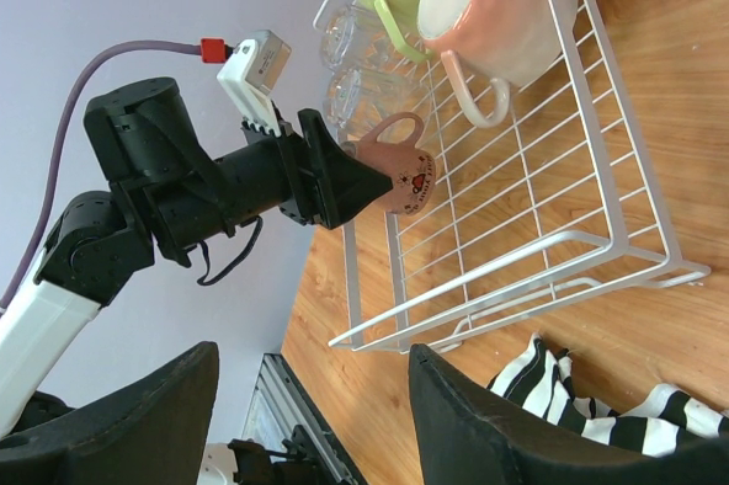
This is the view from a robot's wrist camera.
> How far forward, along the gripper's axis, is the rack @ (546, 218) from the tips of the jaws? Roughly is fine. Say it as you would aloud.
twenty-four centimetres
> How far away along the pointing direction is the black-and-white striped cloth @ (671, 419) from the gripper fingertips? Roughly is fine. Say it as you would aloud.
five centimetres
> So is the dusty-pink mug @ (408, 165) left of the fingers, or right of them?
right
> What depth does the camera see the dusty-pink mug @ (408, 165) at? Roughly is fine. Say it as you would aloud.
forty-seven centimetres
